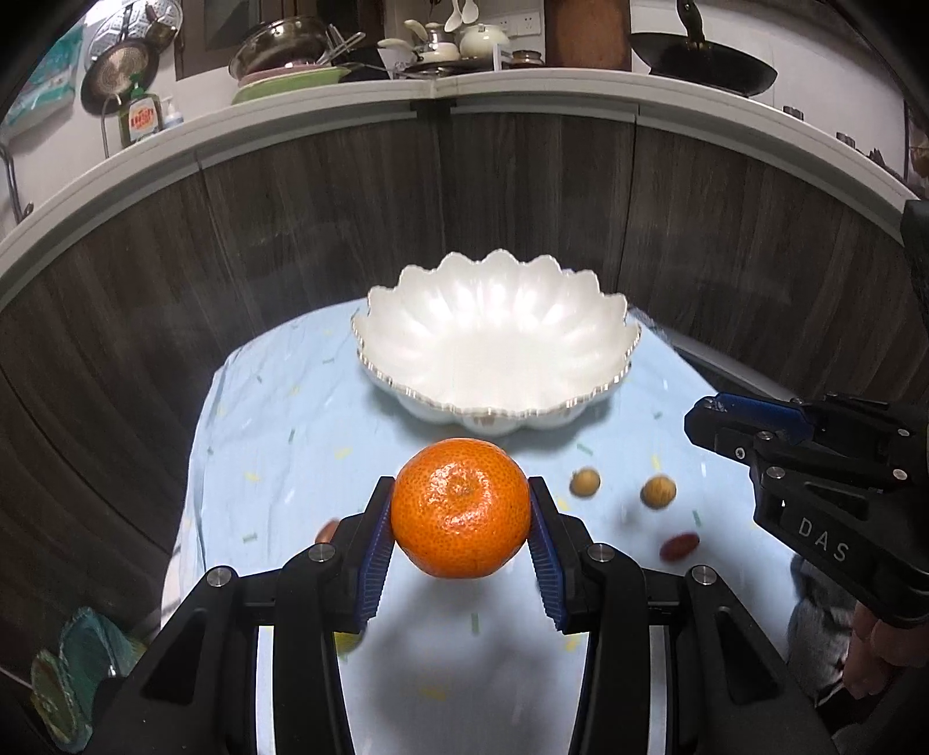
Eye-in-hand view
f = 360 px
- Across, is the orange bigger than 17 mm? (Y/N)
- Y
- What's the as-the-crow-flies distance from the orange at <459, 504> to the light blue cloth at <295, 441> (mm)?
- 276 mm
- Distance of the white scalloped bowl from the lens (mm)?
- 404 mm
